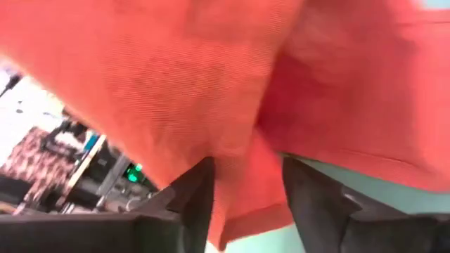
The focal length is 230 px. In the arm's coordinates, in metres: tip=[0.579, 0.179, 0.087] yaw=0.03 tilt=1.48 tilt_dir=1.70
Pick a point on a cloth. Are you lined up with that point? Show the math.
Cloth: pixel (166, 70)
Going straight down, the gripper lands at: (248, 167)
Error right in the picture ≈ 0.007 m (as if seen from straight overhead; perspective puts the point's pixel left of the landing spot)
Error up in the picture ≈ 0.010 m
Picture right, in the arm's axes = (cos(yaw), sin(yaw)) = (cos(0.03), sin(0.03)) = (1.000, 0.030)
Picture up, in the arm's axes = (-sin(yaw), cos(yaw)) = (-0.030, 1.000)
Move = error right × picture right + error up × picture up = 0.007 × (1.000, 0.030) + 0.010 × (-0.030, 1.000) = (0.007, 0.010) m
Target = tip + move = (0.579, 0.179) + (0.007, 0.010) = (0.586, 0.189) m
Length of the move = √(0.007² + 0.010²) = 0.012 m
Lined up (within 0.02 m)? 0.012 < 0.02, so yes
